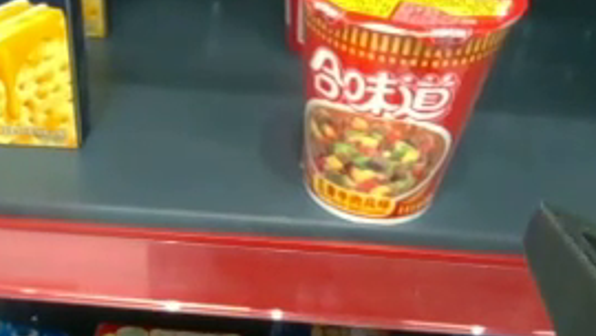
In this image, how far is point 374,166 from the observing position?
327 millimetres

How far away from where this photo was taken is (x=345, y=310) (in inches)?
13.76

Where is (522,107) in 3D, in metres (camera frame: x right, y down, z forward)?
(0.128, -0.033, 0.456)

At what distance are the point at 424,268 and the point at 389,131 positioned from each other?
70 millimetres

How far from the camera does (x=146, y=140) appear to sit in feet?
1.260

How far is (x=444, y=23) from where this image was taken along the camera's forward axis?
11.59 inches

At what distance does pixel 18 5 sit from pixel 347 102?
0.161m

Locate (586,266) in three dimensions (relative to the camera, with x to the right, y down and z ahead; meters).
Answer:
(0.044, 0.016, 0.120)

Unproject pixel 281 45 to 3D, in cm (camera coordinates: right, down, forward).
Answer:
(-1.3, -8.0, 49.9)

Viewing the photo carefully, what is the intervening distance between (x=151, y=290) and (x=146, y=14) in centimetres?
24.9

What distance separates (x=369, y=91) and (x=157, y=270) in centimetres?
12.6

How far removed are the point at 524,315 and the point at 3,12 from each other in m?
0.285

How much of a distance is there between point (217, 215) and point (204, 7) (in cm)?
24.9

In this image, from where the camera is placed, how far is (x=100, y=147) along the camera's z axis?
373 millimetres

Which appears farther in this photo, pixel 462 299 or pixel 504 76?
pixel 504 76

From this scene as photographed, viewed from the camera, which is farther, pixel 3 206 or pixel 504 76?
pixel 504 76

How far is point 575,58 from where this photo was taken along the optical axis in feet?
1.708

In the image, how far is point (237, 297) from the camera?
0.343 metres

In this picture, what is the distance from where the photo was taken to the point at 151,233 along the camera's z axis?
1.090 feet

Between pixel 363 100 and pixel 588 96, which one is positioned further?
pixel 588 96

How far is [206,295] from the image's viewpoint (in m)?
0.343
